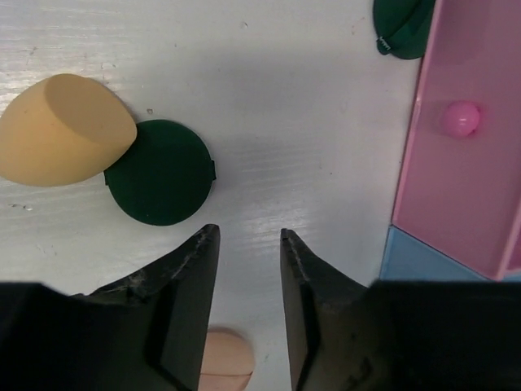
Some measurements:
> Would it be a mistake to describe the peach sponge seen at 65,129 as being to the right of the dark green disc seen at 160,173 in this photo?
Yes.
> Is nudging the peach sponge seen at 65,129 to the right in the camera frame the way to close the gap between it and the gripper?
Yes.
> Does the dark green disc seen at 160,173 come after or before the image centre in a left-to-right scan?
Before.
